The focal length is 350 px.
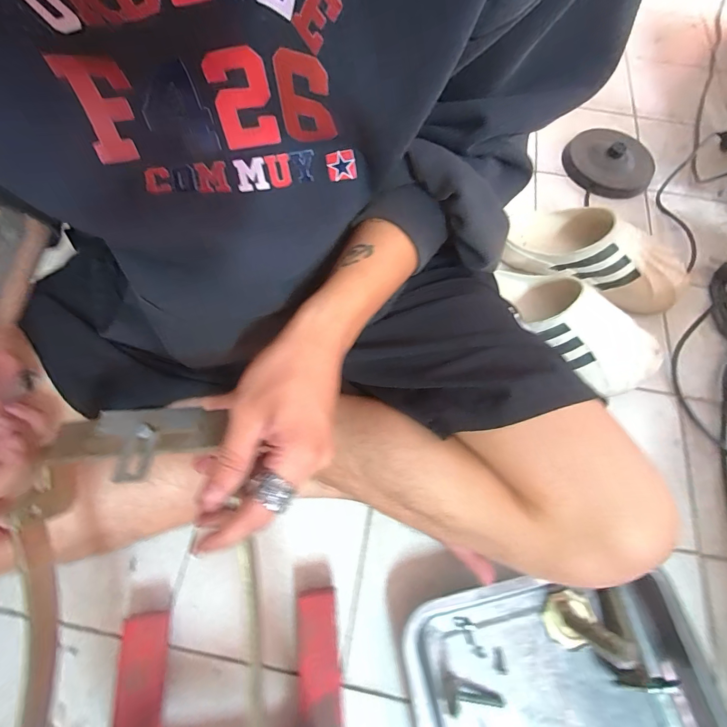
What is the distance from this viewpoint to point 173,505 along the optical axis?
1.102 feet

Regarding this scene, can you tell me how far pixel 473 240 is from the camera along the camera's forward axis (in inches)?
10.95

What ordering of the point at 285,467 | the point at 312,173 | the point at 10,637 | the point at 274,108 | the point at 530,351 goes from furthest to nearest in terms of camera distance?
the point at 10,637 → the point at 530,351 → the point at 312,173 → the point at 274,108 → the point at 285,467

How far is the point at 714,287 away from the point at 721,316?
5.2cm

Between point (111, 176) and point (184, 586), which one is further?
point (184, 586)

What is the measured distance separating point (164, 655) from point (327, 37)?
53.5 centimetres

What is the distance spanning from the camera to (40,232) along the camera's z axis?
309 millimetres

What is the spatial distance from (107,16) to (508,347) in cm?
32.6

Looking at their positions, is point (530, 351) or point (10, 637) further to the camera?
point (10, 637)

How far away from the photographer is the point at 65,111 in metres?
0.213

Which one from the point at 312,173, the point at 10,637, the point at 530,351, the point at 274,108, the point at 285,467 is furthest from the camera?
the point at 10,637

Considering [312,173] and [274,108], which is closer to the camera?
[274,108]

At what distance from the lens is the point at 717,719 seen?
0.324 meters

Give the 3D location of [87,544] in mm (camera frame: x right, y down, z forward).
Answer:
(-243, 160, 310)

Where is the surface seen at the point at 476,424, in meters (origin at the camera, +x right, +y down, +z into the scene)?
(0.092, 0.049, 0.286)

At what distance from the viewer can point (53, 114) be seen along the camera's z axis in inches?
8.35

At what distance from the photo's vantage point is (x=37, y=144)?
0.718 feet

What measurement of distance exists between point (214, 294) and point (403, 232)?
0.158 m

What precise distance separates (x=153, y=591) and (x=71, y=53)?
0.466 meters

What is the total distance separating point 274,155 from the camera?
256 mm

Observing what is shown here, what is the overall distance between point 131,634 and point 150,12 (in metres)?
0.491

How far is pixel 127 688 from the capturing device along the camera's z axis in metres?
0.330

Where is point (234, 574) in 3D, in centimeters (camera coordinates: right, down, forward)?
(-14.9, 24.2, 40.5)
